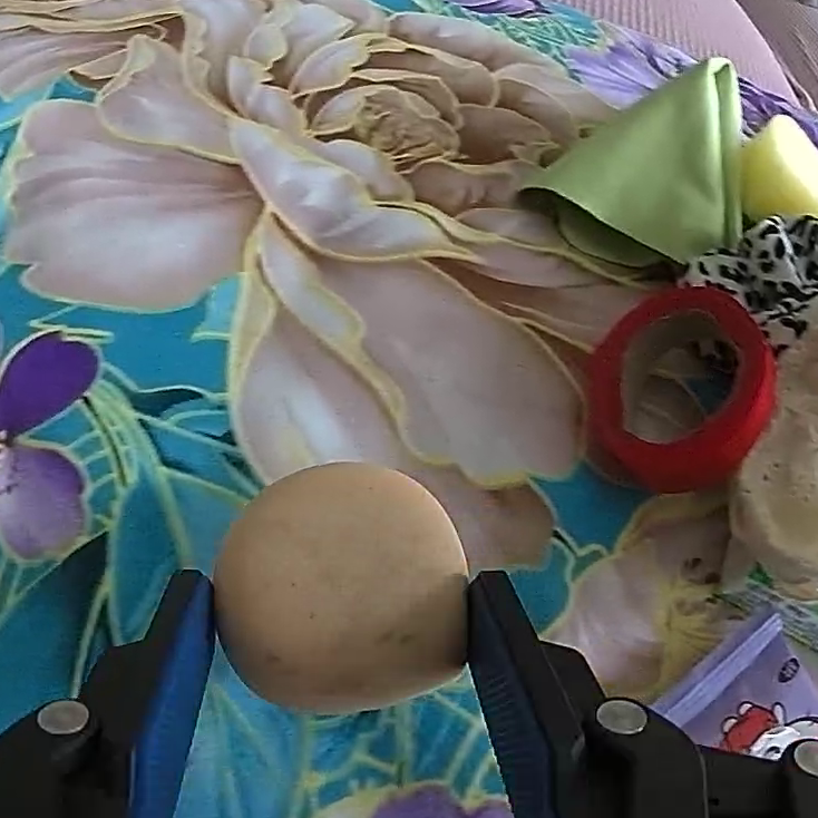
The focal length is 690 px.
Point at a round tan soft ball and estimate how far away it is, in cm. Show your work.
Location: (337, 584)
Edges: (215, 588), (466, 588)
Size in pixels = 466 - 215 = 251 px
Actual size ~ 4.5 cm
Distance from the camera = focal length * actual size / size in pixels = 690 * 4.5 / 251 = 12.4 cm
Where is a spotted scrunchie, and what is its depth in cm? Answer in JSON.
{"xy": [795, 255], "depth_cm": 17.2}
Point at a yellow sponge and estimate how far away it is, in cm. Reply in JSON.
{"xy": [789, 171], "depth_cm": 18.5}
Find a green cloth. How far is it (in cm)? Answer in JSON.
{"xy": [659, 171], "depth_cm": 20.0}
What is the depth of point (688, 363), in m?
0.197
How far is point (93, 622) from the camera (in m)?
0.140
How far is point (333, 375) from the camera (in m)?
0.185
